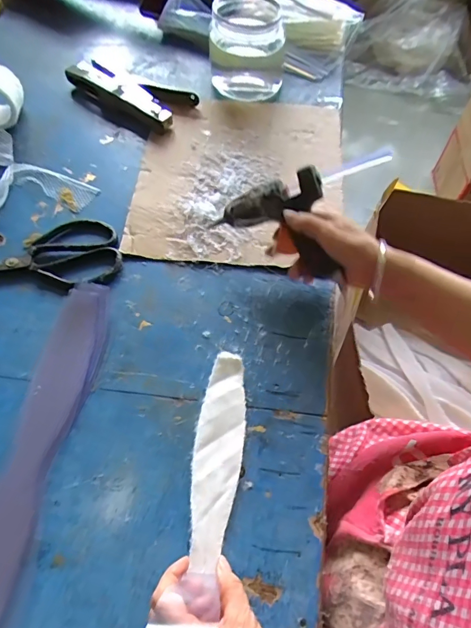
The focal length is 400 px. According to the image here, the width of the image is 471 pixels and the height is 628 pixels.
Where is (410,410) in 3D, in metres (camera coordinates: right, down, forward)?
(0.382, 0.211, 0.817)

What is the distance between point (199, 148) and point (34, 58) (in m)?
0.379

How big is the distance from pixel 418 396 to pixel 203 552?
665 millimetres

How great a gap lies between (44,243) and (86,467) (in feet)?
0.905

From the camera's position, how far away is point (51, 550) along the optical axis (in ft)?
1.099

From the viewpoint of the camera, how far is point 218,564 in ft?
0.999

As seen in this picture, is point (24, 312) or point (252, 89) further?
point (252, 89)

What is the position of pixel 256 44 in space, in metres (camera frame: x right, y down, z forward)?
(0.040, -0.419, 0.694)

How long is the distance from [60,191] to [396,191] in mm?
702

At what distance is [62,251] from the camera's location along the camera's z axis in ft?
1.659

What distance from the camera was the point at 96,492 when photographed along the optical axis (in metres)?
0.359

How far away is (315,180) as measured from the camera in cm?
43.1

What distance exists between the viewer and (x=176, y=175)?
587 mm

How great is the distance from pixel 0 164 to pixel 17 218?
10.2 cm

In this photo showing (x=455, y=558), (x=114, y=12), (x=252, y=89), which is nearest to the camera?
(x=455, y=558)

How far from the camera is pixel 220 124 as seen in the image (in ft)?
2.113

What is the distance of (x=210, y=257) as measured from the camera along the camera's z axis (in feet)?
1.643

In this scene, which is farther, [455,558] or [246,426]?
[246,426]

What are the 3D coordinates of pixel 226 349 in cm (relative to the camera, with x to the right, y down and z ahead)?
(-0.7, 4.1, 43.6)

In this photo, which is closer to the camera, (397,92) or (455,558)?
(455,558)

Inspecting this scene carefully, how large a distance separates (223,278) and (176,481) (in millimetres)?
235

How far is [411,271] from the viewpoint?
39.6 centimetres

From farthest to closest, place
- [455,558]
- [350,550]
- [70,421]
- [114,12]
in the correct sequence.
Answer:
1. [114,12]
2. [70,421]
3. [350,550]
4. [455,558]
